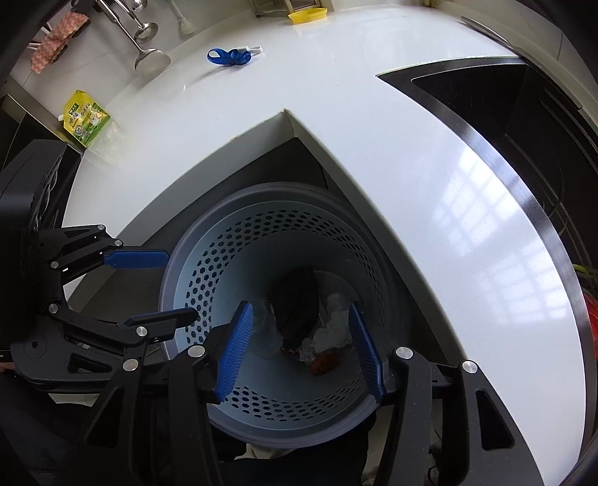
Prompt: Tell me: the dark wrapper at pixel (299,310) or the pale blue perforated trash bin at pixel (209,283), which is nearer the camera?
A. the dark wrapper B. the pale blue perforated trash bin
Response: B. the pale blue perforated trash bin

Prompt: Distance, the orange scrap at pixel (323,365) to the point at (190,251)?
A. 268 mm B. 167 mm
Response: A. 268 mm

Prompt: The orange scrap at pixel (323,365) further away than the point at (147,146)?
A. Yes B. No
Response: A. Yes

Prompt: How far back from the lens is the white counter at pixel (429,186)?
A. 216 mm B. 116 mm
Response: B. 116 mm

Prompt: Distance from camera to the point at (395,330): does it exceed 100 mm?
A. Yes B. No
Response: A. Yes

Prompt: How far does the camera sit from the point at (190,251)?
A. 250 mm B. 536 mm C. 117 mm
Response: A. 250 mm

